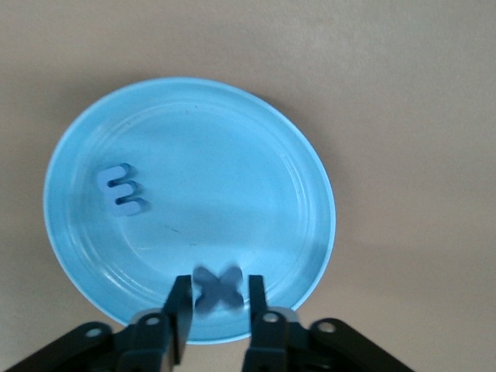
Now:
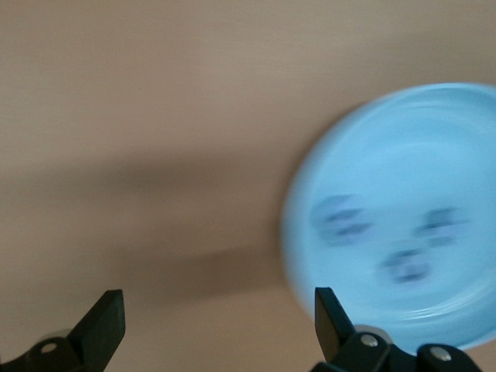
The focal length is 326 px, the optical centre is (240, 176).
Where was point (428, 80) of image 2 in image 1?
[242, 82]
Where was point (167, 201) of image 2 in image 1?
out of view
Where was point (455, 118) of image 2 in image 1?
[252, 131]
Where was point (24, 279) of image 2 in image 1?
out of view
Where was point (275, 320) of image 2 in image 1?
[42, 259]
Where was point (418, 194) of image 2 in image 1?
[200, 193]
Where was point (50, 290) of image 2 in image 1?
out of view
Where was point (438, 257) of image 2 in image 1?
[205, 259]
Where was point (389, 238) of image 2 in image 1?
[162, 224]
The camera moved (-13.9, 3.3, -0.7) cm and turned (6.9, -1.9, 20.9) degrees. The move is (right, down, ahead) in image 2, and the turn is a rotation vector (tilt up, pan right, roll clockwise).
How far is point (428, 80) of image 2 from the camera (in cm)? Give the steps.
In image 1: (242, 82)
Lens distortion: small
Corrected for the turn = (242, 82) rotated by (-6.9, 1.9, -20.9) degrees = (227, 126)
Disparity in x = 227 - 428 = -201 px
Pixels from centre = 227 - 240 = -13 px
Depth = (focal length * move right - pixels from centre * move ahead) / disparity = (326 * (-13.9) - (-13) * (-0.7)) / (-201) = (-4531.4 - 9.1) / (-201) = -4540.5 / (-201) = 22.6 cm
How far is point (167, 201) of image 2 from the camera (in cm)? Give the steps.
In image 1: out of view, so can't triangulate
Depth by eye ≈ 23.8 cm
